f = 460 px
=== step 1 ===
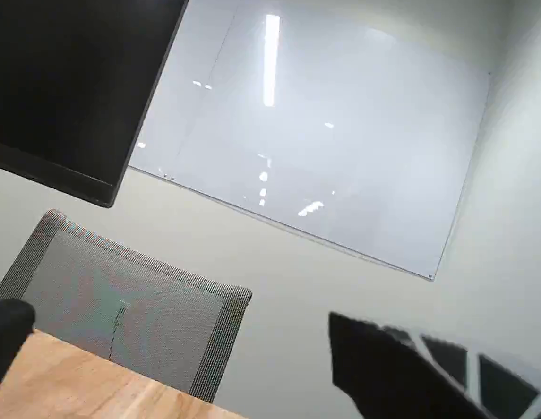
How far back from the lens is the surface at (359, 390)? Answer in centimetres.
The depth is 10.4cm.

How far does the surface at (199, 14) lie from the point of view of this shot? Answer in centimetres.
The depth is 274.9cm.

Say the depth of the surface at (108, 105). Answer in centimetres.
26.9cm or so.

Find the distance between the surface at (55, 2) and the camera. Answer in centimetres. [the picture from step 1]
The camera is 26.2cm from the surface at (55, 2).

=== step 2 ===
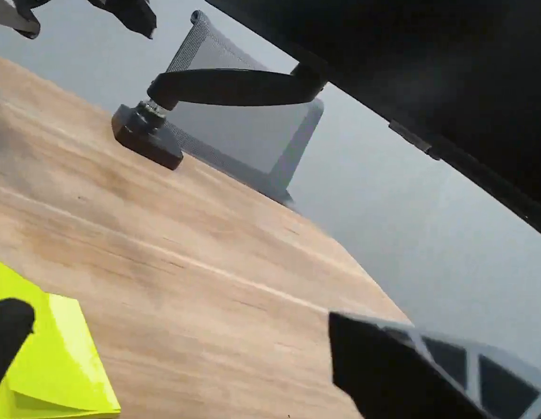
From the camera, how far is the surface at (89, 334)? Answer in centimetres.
It's about 25.2cm away.

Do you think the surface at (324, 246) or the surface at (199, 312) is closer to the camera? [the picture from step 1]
Should be the surface at (199, 312).

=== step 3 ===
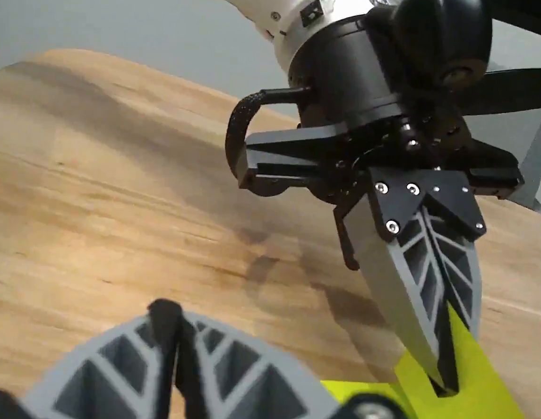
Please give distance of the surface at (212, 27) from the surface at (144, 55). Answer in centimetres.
That's roughly 28.4cm.

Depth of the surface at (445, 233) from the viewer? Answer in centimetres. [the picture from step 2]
Close to 290.7cm.

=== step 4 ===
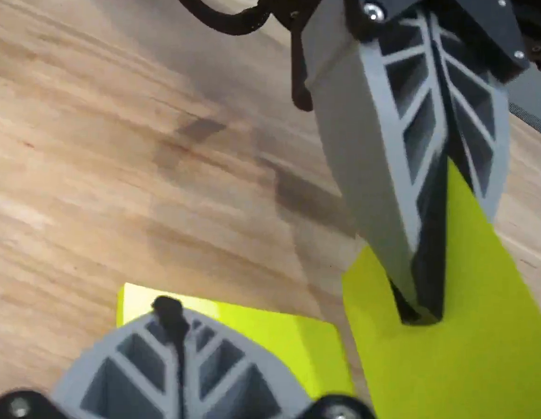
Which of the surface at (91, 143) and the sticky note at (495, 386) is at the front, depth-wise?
That's the sticky note at (495, 386).

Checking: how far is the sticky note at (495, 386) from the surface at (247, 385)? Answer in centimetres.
Just about 4.5cm.

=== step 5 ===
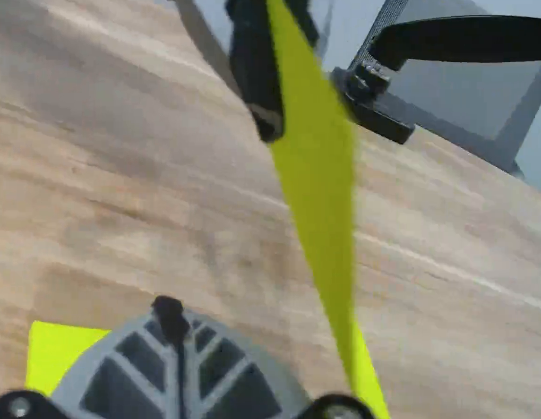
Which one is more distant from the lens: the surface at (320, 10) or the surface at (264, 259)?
The surface at (264, 259), I'd say.

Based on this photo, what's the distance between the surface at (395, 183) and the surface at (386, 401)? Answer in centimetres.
Roughly 25.3cm.

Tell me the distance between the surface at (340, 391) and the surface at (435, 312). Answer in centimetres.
The distance is about 11.9cm.

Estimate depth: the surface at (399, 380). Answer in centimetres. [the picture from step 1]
9.2cm or so.

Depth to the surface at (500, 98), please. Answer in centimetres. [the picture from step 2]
36.3cm or so.

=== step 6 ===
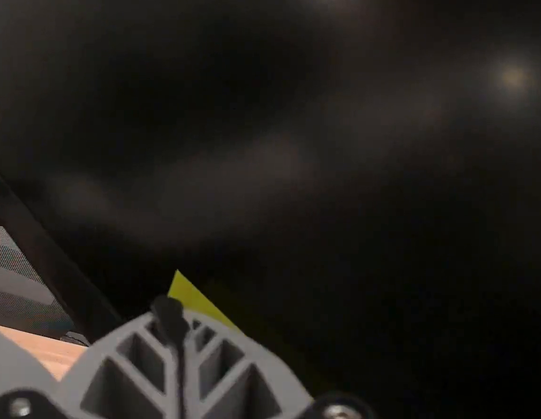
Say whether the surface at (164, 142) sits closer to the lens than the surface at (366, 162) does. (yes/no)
no

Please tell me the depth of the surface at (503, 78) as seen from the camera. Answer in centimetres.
I'd estimate 11.5cm.

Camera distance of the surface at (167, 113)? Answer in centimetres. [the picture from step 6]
Estimated at 15.6cm.

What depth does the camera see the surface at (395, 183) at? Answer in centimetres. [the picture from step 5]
About 43.7cm.

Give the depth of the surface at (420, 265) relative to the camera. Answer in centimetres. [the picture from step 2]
294.2cm or so.

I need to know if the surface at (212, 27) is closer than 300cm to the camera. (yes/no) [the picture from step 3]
yes

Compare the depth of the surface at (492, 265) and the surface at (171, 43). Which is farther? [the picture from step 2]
The farther one is the surface at (492, 265).

